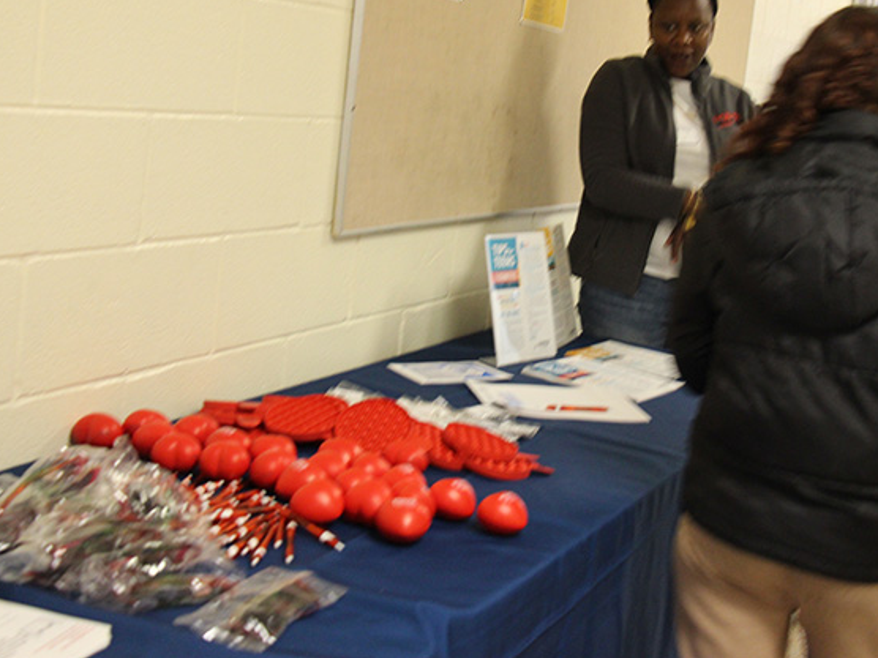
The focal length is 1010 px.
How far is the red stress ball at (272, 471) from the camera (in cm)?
147.5
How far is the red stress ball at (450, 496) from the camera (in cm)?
145.8
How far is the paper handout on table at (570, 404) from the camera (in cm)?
206.9
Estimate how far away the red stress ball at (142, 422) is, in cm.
158.6
